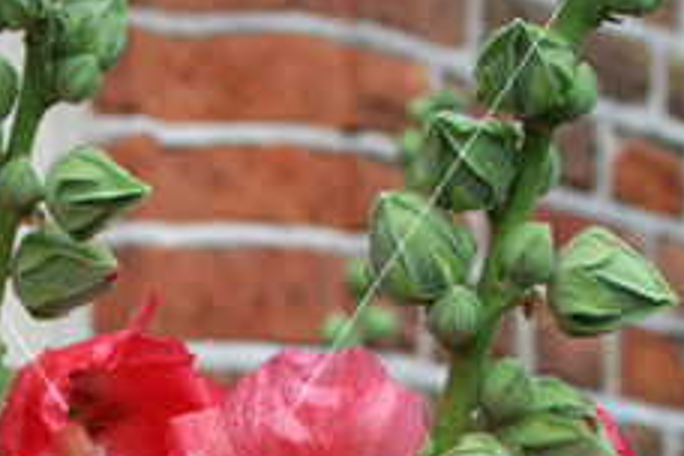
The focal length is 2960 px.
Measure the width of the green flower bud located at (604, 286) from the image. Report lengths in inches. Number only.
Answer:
1
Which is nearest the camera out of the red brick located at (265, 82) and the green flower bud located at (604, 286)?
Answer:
green flower bud
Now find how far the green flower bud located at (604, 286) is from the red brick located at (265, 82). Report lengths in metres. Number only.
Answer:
0.69
